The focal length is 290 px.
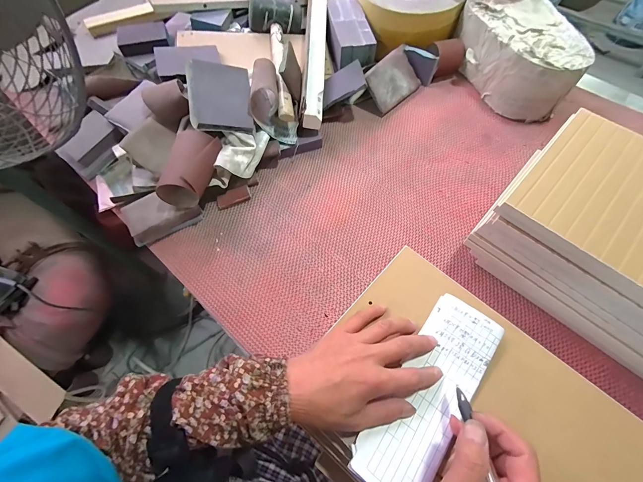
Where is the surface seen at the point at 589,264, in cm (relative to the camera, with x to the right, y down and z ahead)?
(31.0, 2.7, 33.8)

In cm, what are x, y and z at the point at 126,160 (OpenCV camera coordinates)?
(-37.5, -15.4, 56.2)

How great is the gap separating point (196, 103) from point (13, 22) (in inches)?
23.59

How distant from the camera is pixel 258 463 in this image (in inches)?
16.96

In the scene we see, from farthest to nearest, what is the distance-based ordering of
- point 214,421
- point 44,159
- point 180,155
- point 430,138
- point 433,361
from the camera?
point 44,159
point 430,138
point 180,155
point 433,361
point 214,421

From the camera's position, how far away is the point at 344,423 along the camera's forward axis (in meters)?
0.278

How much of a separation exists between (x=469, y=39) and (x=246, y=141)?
20.18 inches

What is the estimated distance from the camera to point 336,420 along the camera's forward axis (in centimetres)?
27.3

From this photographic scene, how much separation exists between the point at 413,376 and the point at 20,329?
969mm

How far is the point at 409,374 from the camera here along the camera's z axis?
28.7cm

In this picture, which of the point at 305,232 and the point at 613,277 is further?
the point at 305,232

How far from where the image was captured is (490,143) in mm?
584

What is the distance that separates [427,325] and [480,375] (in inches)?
2.80

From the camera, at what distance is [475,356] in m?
0.318

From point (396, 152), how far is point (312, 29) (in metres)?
0.317

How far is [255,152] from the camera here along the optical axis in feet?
1.786

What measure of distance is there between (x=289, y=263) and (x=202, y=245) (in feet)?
0.514

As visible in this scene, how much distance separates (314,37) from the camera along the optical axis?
60.5 cm

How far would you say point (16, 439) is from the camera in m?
0.239

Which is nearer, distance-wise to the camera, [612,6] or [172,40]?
[172,40]

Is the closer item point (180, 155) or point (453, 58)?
point (180, 155)

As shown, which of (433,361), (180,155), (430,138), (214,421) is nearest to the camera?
(214,421)

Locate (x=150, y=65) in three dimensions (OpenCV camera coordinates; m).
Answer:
(-0.348, -0.357, 0.596)
